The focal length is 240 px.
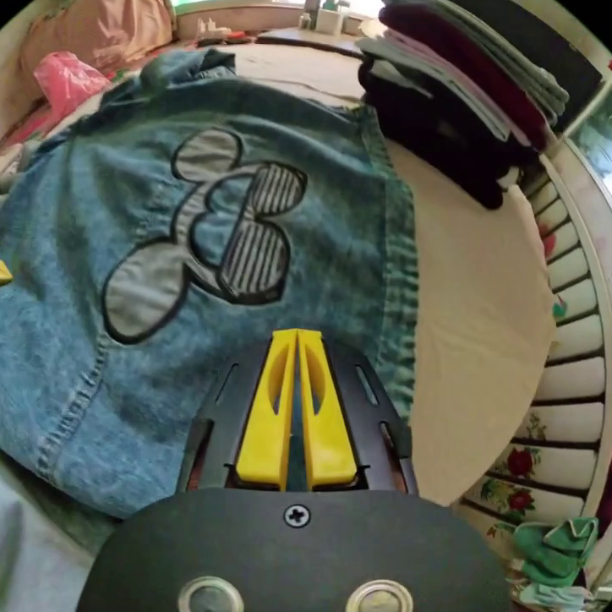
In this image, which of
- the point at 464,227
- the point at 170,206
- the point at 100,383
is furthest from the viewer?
the point at 464,227

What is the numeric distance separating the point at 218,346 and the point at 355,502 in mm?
182

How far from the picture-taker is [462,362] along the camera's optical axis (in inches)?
10.14

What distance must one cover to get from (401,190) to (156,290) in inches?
12.53

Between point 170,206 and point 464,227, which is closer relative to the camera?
point 170,206

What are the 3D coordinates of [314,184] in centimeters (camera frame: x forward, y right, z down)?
(29.6, 1.3, -16.2)

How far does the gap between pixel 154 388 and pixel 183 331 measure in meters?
0.059

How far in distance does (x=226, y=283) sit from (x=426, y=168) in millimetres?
425

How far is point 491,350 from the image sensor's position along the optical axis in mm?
274

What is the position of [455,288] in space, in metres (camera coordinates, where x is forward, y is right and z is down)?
(0.293, 0.207, -0.029)

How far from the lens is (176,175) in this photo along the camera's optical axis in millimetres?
263

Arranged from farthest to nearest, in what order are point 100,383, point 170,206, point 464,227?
point 464,227
point 170,206
point 100,383

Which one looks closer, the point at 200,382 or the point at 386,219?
the point at 200,382

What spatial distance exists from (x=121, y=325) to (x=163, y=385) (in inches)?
3.03

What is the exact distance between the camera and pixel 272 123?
12.61 inches

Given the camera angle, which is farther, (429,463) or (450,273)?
(450,273)

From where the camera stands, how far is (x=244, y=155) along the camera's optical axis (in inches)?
11.45

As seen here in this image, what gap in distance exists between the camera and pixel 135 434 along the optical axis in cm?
15.8

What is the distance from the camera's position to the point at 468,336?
10.72 inches

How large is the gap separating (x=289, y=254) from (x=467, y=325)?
9.85 inches

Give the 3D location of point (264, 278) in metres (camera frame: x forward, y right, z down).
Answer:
(0.234, -0.042, -0.028)

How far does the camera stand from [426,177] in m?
0.372

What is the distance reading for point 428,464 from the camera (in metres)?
0.208
